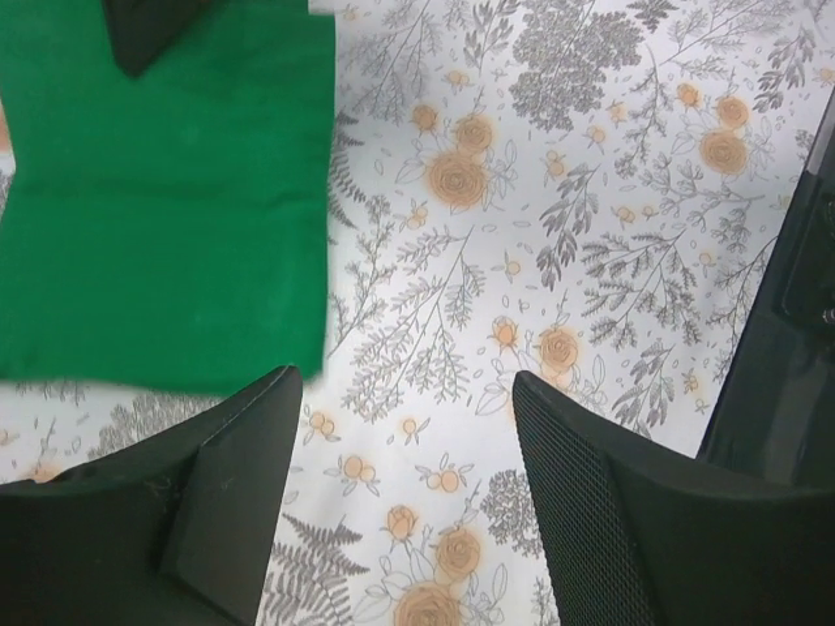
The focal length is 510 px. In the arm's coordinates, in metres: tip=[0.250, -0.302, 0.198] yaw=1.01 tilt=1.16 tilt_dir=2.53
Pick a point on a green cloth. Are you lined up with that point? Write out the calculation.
Green cloth: at (163, 227)
Where the gripper would land, going straight down: (370, 425)
Offset right in the image ≈ -0.131 m
Offset up in the image ≈ 0.115 m
Image right, in the arm's axes = (cos(yaw), sin(yaw)) = (cos(1.01), sin(1.01)) = (0.532, 0.847)
Image up, in the arm's axes = (-sin(yaw), cos(yaw)) = (-0.847, 0.532)
Move = offset right * image right + offset up * image up = -0.131 * (0.532, 0.847) + 0.115 * (-0.847, 0.532) = (-0.167, -0.050) m
Goal = tip + move = (0.250, -0.302) + (-0.167, -0.050) = (0.083, -0.352) m
Distance to move = sqrt((-0.167)^2 + (-0.050)^2) = 0.174 m
Lined up (within 0.02 m)? 0.174 >= 0.02, so no
